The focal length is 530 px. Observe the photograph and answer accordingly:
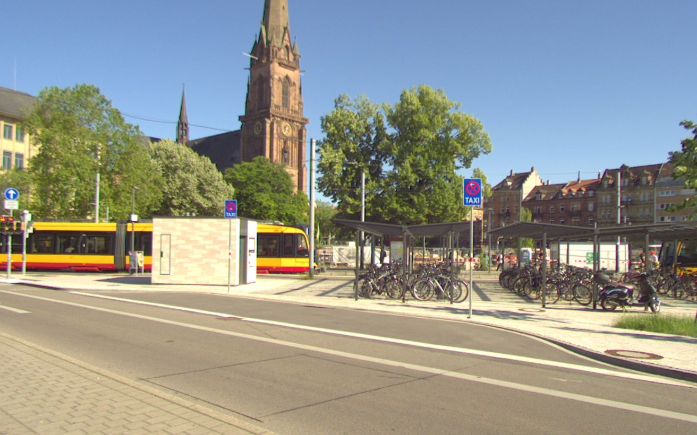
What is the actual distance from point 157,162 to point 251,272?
52.7 m

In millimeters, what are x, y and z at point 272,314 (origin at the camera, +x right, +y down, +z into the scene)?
(-1859, 2354, 13154)

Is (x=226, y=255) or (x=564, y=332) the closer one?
(x=564, y=332)

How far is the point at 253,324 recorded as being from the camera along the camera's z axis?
1151 centimetres

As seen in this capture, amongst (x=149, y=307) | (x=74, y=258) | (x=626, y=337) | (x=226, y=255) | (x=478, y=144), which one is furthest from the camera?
(x=478, y=144)

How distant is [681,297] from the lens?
60.3 ft

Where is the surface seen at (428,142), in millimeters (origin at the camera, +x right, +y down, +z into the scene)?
(9340, -8492, 61659)

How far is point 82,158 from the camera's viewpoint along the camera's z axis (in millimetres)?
61570

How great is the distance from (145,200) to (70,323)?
193ft

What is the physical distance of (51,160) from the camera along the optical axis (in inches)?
2492

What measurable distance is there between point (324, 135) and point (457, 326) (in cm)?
5275

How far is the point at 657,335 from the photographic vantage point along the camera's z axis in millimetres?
10251

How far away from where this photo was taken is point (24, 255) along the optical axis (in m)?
31.8

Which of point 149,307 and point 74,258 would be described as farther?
point 74,258

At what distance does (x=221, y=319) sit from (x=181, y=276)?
35.7 ft

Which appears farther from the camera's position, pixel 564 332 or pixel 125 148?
pixel 125 148

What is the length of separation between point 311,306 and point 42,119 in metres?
62.4

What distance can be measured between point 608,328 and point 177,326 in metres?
9.19

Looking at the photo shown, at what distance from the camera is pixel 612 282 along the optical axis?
15.0 m

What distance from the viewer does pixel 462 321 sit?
1160 centimetres

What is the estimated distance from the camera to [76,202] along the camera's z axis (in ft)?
232

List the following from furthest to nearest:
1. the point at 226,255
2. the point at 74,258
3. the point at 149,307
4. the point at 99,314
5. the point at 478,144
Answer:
1. the point at 478,144
2. the point at 74,258
3. the point at 226,255
4. the point at 149,307
5. the point at 99,314

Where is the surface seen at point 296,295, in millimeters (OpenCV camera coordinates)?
(-1845, 2730, 18950)
